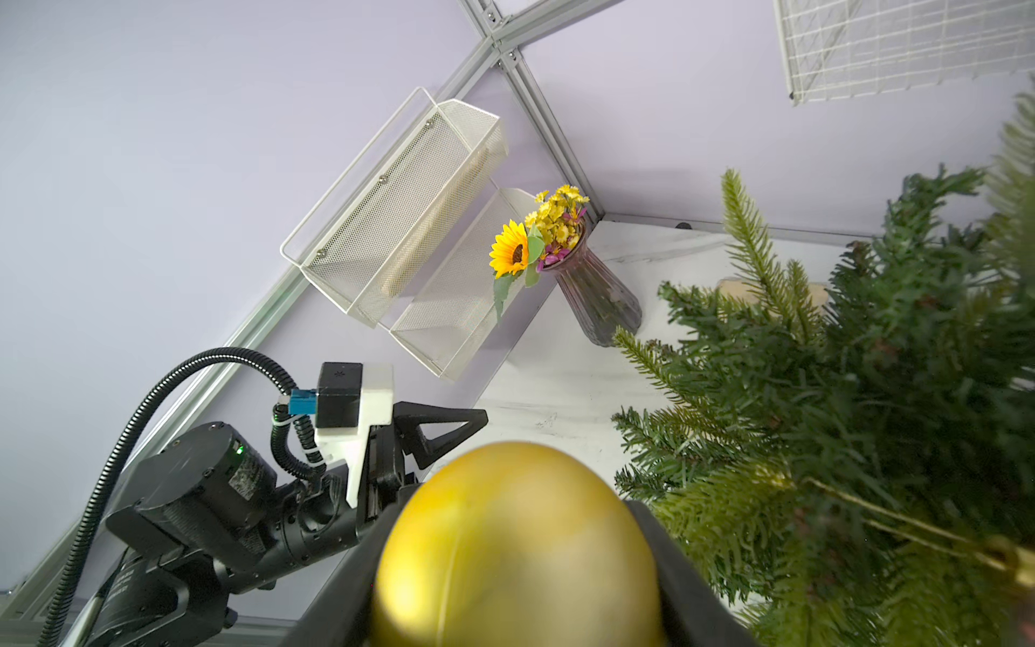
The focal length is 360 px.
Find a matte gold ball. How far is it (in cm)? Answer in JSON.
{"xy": [519, 560], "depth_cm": 6.4}
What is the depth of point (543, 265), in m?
0.485
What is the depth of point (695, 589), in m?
0.070
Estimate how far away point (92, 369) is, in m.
0.439
